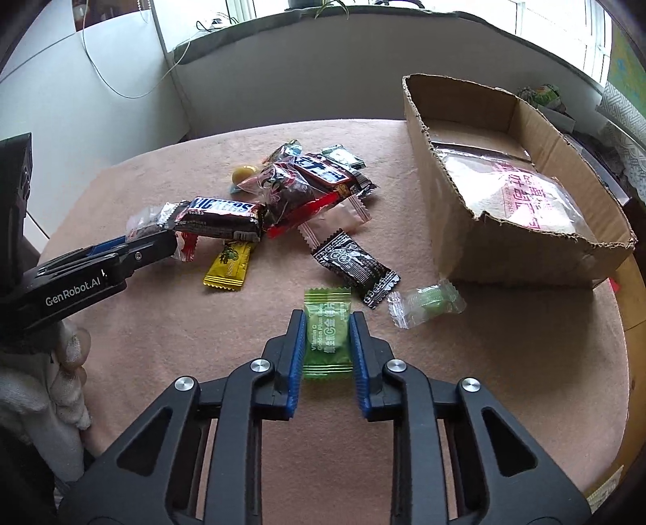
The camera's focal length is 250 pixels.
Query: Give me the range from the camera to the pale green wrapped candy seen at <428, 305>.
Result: Roughly 127 mm.
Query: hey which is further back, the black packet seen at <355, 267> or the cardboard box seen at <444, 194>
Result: The black packet is farther.
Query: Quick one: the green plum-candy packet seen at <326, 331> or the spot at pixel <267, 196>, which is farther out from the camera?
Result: The spot at pixel <267, 196> lies farther out.
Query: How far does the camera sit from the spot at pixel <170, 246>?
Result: Maybe 155 mm.
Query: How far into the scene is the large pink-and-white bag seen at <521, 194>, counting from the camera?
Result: Its depth is about 119 mm.
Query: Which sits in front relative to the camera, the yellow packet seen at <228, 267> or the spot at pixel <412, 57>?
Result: The yellow packet seen at <228, 267> is in front.
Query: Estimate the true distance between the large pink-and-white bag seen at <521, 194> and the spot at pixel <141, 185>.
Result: About 412 mm, straight-line.
